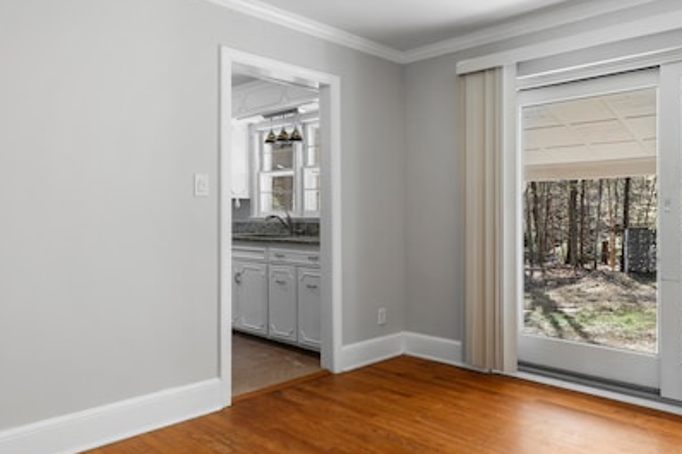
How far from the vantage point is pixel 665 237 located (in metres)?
3.05

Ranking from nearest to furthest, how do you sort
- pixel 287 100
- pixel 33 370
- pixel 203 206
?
pixel 33 370
pixel 203 206
pixel 287 100

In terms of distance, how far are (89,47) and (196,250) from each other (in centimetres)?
123

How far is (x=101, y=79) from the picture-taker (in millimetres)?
3006

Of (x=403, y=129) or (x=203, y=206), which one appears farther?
(x=403, y=129)

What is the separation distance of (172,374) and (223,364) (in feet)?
1.02

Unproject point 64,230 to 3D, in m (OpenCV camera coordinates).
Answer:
(-1.36, 0.01, 2.90)

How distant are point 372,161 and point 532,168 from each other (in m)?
1.28

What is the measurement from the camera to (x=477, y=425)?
2955 mm

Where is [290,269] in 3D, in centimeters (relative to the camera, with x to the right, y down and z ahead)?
(-41, 37, 480)

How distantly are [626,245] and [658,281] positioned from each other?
1.04 feet

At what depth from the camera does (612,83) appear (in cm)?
330

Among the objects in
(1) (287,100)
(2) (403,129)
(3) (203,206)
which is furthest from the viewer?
(1) (287,100)

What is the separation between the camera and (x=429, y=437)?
2.84 m

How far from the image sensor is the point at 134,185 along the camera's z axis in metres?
3.13

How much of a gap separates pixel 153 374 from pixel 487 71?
2.95m

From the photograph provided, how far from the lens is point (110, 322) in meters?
3.06

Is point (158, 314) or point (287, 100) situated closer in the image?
point (158, 314)

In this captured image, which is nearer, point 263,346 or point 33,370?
point 33,370

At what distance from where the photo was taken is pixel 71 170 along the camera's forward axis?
292cm

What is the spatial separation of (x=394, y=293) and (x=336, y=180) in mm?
1121

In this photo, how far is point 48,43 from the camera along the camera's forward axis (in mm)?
2837

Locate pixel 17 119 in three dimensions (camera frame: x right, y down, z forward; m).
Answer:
(-1.50, -0.52, 2.76)
